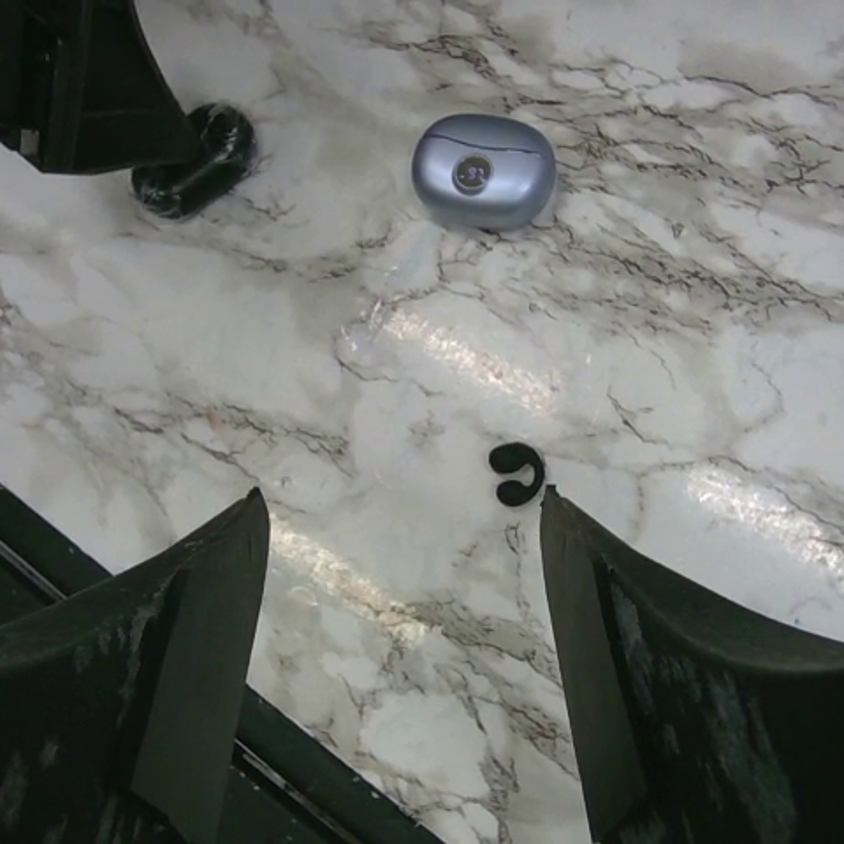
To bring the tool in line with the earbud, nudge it right.
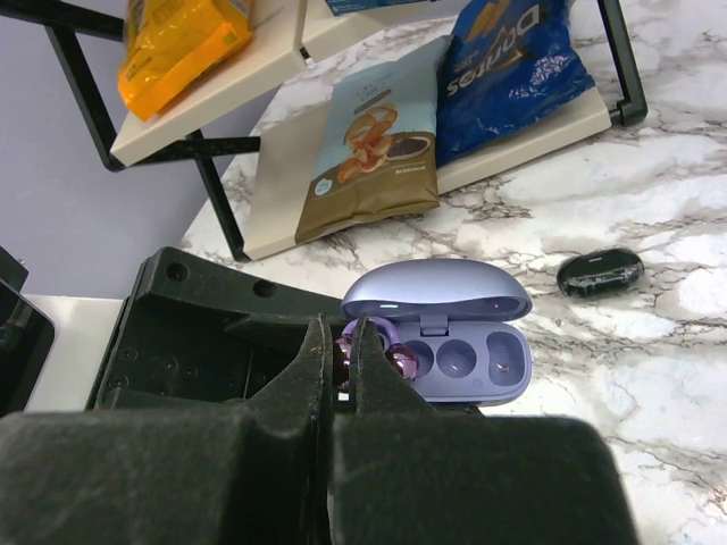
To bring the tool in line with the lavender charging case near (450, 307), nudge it right.
